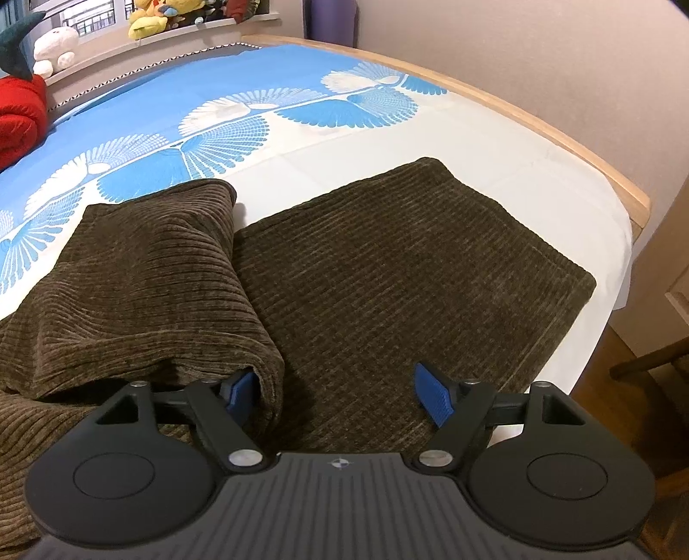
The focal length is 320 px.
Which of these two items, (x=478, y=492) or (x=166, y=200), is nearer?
(x=478, y=492)

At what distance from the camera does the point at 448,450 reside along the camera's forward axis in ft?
0.196

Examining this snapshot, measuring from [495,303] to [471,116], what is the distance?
0.428 meters

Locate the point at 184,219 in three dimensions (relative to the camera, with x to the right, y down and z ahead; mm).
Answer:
(-110, -50, 208)

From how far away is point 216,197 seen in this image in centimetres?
25.5

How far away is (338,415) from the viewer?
0.579ft

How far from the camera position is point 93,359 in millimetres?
121

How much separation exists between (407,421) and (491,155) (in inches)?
15.56

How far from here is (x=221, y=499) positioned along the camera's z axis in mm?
44

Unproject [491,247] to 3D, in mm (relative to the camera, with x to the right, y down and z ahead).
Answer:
(136, -39, 270)

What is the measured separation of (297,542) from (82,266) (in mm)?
312

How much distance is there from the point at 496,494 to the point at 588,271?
0.301 meters

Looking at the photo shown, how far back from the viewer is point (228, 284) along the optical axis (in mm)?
187

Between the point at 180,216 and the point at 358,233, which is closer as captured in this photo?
the point at 180,216

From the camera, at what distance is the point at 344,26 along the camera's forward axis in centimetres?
98.2

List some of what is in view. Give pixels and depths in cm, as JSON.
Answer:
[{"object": "bed", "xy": [538, 172], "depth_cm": 38.4}, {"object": "sheet", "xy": [267, 69], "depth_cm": 67.6}]

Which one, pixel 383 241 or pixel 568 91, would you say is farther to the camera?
pixel 568 91

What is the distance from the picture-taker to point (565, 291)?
23.8cm
